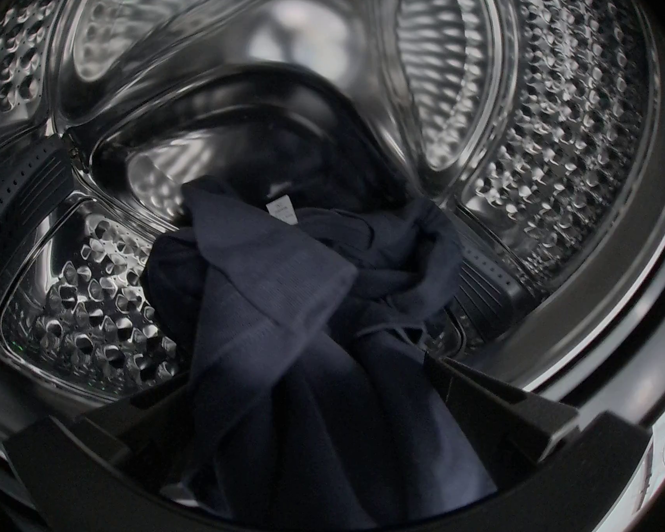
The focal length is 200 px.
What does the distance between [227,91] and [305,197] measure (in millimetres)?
123

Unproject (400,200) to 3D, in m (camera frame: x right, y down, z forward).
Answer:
(0.077, -0.073, 0.215)

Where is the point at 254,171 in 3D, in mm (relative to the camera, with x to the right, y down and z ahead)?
(-74, -90, 174)

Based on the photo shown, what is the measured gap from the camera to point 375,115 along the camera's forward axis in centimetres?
15.0

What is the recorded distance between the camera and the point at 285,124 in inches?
5.74

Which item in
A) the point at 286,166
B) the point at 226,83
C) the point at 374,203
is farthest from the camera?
the point at 374,203

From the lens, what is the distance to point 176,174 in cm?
15.2

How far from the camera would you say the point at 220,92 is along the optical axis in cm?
10.8

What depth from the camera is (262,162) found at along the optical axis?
0.17 metres

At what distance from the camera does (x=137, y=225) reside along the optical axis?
0.16 metres

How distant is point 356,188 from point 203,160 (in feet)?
0.52

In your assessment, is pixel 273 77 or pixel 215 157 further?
pixel 215 157

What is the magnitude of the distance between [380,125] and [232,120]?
128 millimetres

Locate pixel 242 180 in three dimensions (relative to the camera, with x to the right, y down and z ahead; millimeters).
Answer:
(-87, -83, 178)

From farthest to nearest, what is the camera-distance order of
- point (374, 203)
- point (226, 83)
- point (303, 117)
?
point (374, 203) > point (303, 117) > point (226, 83)

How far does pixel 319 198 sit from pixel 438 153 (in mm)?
150

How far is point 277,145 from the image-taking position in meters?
0.16

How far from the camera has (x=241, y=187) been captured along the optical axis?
18.2cm

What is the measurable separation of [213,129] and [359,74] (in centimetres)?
12.6

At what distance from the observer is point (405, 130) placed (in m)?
0.17

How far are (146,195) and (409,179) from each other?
28.4 cm

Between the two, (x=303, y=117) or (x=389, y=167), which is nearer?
(x=303, y=117)

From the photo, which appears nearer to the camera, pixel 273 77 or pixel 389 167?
pixel 273 77
